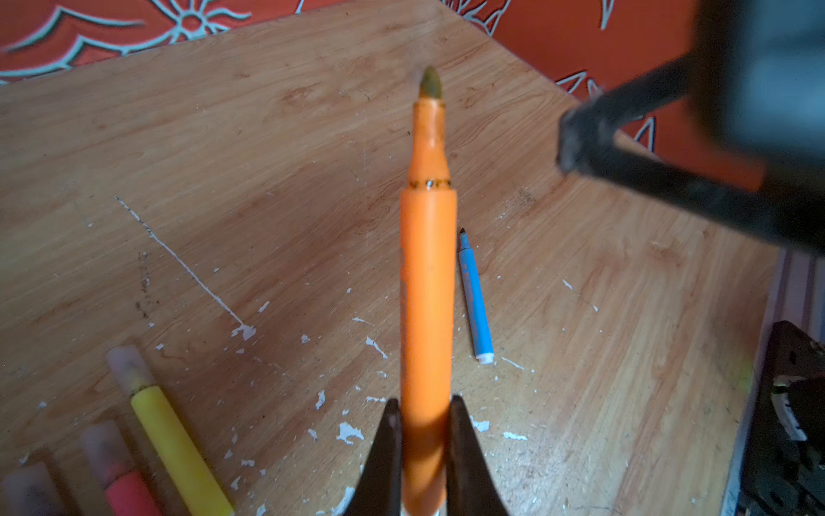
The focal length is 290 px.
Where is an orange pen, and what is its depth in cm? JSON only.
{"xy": [428, 196], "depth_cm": 7.1}
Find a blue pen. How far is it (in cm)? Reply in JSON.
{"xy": [482, 342], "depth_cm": 24.3}
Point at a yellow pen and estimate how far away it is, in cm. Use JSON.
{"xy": [204, 499], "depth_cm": 17.1}
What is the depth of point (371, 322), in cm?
24.7
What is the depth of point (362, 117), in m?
0.363
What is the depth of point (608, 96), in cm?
8.2
